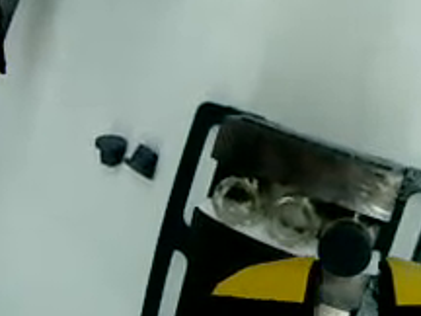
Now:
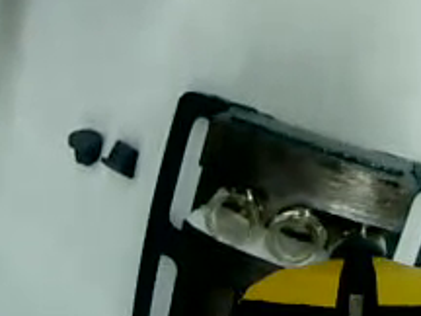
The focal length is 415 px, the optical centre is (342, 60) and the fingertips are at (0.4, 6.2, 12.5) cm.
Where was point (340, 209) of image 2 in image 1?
[335, 198]
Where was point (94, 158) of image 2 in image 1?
[118, 160]
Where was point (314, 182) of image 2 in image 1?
[313, 173]
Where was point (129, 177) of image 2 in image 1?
[149, 179]
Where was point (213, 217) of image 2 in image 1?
[220, 202]
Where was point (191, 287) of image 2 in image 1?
[198, 282]
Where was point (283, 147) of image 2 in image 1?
[287, 143]
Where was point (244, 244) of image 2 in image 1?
[247, 228]
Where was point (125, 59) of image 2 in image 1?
[149, 70]
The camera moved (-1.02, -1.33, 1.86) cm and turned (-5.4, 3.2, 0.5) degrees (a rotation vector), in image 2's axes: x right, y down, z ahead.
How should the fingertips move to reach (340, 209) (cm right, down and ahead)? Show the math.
Match in image 1: (335, 198)
Lens distortion: small
Corrected for the turn = (335, 198) rotated by (5.4, -3.2, -0.5) degrees = (313, 156)
Disparity in y = 156 - 209 = -53 px
Pixels from centre = 156 - 60 = 96 px
Depth = (focal length * move down - pixels from centre * move ahead) / disparity = (415 * (-1.33) - 96 * 1.86) / (-53) = (-551.95 - 178.56) / (-53) = -730.51 / (-53) = 13.8 cm
Right of the camera: about -0.1 cm
Down from the camera: about 5.2 cm
Offset = (right, down, depth) - fingertips = (-0.1, 5.2, 13.8) - (0.4, 6.2, 12.5) = (-0.5, -1.0, 1.3) cm
Between the fingers? maybe
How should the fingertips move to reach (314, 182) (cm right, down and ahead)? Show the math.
Match in image 1: (313, 173)
Lens distortion: small
Corrected for the turn = (313, 173) rotated by (5.4, -3.2, -0.5) degrees = (291, 133)
Disparity in y = 133 - 182 = -49 px
Pixels from centre = 133 - 60 = 73 px
Depth = (focal length * move down - pixels from centre * move ahead) / disparity = (415 * (-1.33) - 73 * 1.86) / (-49) = (-551.95 - 135.78) / (-49) = -687.73 / (-49) = 14.0 cm
Right of the camera = (x - centre x) * depth / focal length = (314 - 342) * 14.0 / 415 = -0.9 cm
Down from the camera = (y - centre y) * depth / focal length = (182 - 60) * 14.0 / 415 = 4.1 cm
Offset = (right, down, depth) - fingertips = (-0.9, 4.1, 14.0) - (0.4, 6.2, 12.5) = (-1.3, -2.1, 1.5) cm
Between the fingers? no
